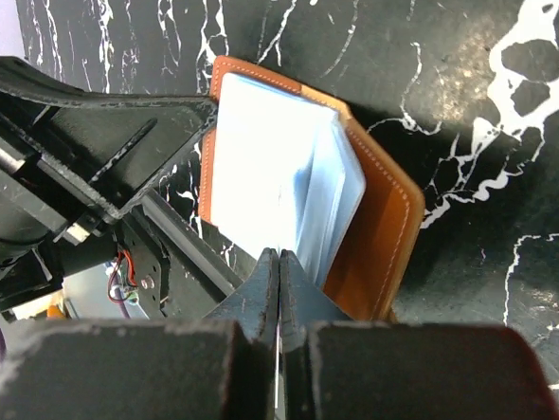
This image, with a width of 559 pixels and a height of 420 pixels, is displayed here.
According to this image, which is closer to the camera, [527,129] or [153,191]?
[527,129]

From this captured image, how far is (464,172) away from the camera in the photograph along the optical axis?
5.19 inches

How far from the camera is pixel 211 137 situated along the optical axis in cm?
22.6

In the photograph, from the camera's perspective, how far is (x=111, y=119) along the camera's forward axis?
0.20m

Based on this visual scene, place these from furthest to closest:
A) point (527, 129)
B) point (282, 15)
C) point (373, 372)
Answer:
point (282, 15) → point (527, 129) → point (373, 372)

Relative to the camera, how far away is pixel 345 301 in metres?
0.13

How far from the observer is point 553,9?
0.336 ft

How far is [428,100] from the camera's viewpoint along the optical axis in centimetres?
13.4

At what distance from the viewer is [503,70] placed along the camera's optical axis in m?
0.12

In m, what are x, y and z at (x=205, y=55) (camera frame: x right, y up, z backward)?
(-0.044, 0.091, -0.218)

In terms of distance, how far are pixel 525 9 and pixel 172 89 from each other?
20.7 cm

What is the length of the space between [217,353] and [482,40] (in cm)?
12.8

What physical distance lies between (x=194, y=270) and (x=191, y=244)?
2.3 centimetres

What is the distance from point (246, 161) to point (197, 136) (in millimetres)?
38

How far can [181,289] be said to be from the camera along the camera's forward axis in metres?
0.33

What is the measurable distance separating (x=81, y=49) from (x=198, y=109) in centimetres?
22.3

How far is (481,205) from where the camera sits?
13.1 cm

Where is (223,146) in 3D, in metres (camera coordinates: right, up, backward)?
(-0.030, 0.034, -0.199)

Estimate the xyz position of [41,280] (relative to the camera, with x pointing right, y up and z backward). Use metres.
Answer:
(-0.202, -0.059, -0.314)

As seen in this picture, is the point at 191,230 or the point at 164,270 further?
the point at 164,270

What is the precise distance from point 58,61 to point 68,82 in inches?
1.13

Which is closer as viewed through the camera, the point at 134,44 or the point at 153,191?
the point at 134,44

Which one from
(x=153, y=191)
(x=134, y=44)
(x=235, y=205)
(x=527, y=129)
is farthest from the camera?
(x=153, y=191)
